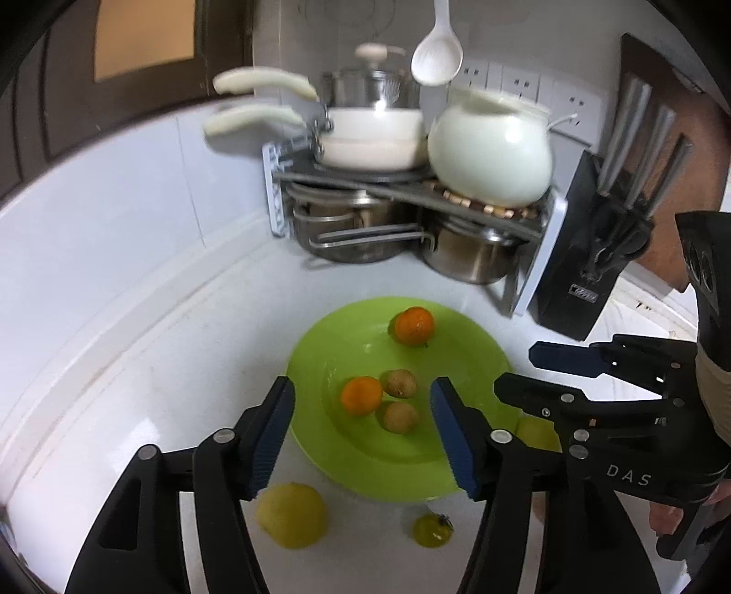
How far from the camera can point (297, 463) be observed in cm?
20.2

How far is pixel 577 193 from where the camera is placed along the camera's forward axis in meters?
0.24

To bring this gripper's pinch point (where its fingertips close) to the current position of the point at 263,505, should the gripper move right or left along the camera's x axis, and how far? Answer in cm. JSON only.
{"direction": "left", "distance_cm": 6.4}

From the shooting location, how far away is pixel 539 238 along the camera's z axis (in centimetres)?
24.6

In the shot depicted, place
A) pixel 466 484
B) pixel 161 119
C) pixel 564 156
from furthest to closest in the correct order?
pixel 564 156, pixel 161 119, pixel 466 484

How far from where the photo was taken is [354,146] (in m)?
0.30

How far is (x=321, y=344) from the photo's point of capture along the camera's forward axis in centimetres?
27.6

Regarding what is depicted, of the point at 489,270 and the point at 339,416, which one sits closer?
the point at 339,416

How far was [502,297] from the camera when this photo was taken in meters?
0.36

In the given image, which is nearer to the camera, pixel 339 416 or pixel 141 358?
pixel 339 416

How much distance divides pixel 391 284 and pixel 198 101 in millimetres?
408

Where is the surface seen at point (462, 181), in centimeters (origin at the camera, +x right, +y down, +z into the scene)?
(10.5, -13.6, 26.0)

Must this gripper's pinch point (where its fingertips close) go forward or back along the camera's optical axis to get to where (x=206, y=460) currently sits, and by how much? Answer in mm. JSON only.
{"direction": "back", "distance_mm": 68}

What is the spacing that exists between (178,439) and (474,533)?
0.884 ft

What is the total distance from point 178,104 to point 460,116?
377mm

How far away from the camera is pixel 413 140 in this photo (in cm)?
30.6

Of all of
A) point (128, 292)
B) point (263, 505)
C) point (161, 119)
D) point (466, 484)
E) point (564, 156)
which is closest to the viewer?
point (466, 484)

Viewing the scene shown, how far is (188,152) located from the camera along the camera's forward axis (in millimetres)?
267

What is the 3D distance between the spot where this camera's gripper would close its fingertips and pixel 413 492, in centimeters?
11.3

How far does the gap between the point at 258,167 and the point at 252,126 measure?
0.229 feet

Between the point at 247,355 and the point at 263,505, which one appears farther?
the point at 247,355

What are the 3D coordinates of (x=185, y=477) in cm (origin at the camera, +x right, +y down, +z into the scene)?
(-5.3, 5.0, 6.1)

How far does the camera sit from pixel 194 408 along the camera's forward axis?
22.8 centimetres

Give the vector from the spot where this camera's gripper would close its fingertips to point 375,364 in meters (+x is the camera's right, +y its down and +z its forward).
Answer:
(0.013, 0.019, 0.143)

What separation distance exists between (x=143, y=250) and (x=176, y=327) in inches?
4.30

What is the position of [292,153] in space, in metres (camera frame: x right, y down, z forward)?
(-0.108, -0.242, 0.375)

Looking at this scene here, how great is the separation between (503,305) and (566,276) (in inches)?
3.95
